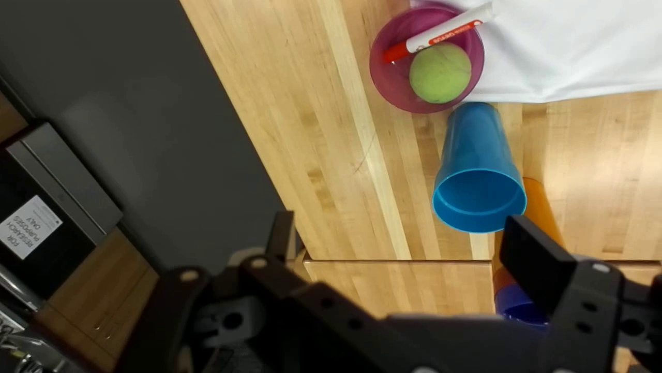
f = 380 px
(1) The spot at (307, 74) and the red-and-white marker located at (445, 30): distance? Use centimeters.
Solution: The distance is about 19.0cm.
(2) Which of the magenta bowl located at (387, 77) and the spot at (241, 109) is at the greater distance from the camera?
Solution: The spot at (241, 109) is further.
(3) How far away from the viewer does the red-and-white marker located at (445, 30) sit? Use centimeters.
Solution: 36.6cm or so.
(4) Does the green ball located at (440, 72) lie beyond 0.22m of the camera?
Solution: yep
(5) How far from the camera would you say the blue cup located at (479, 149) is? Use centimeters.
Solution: Close to 38.6cm.
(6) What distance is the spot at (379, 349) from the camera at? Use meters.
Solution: Around 0.073m.
